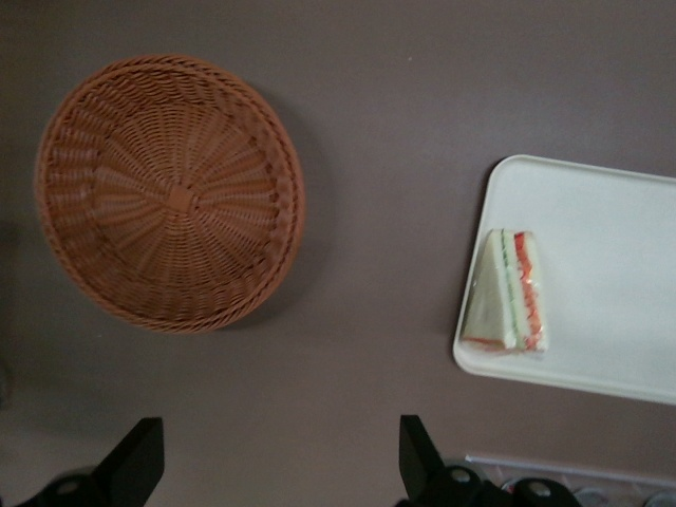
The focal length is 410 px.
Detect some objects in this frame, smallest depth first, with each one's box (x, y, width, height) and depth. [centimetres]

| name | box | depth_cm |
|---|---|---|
| wrapped sandwich | [462, 229, 86, 123] | 41.9 |
| brown wicker basket | [35, 55, 269, 278] | 47.0 |
| white tray | [453, 155, 223, 250] | 48.0 |

